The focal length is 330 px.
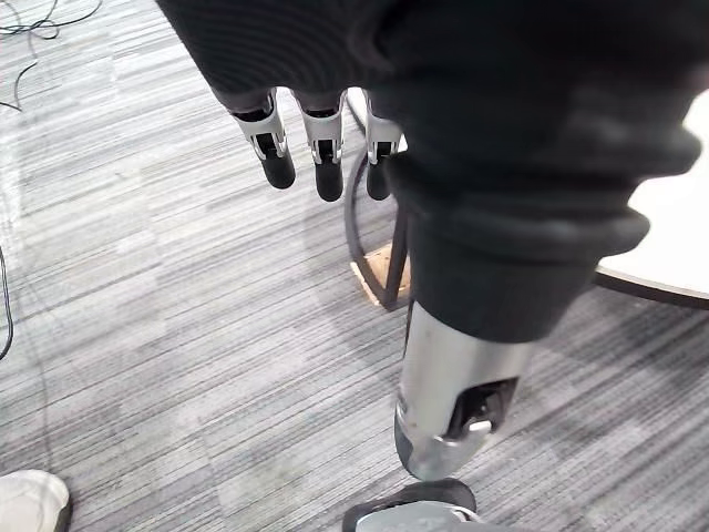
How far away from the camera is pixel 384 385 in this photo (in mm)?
631

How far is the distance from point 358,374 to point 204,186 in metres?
0.606

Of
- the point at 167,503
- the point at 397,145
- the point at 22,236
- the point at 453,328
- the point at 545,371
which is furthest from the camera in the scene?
the point at 22,236

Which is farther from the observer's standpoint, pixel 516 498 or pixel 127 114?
pixel 127 114

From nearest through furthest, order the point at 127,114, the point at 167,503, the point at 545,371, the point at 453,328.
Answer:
the point at 453,328, the point at 167,503, the point at 545,371, the point at 127,114

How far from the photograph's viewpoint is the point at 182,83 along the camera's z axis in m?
1.027

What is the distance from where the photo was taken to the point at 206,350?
2.165 feet

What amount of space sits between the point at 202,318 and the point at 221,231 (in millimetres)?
217

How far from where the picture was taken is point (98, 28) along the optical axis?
3.816 feet

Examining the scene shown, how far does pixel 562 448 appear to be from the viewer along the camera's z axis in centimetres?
58.3

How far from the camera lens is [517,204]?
0.208 feet

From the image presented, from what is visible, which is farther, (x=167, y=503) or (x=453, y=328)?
(x=167, y=503)

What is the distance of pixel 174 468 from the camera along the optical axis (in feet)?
1.864

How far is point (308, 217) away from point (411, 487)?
1.929ft

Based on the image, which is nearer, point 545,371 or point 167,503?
point 167,503

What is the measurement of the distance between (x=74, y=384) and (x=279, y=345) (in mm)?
387

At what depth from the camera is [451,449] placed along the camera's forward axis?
10.9 cm

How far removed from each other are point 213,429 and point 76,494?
9.15 inches

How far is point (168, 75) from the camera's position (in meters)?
1.043

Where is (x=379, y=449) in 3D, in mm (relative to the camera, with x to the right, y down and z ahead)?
(26, 301, 582)

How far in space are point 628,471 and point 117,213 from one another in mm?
1176

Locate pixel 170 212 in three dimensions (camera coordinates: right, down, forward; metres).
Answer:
(-0.470, -0.154, 0.813)

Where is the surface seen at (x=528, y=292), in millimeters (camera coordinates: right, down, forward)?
(36, 4, 74)
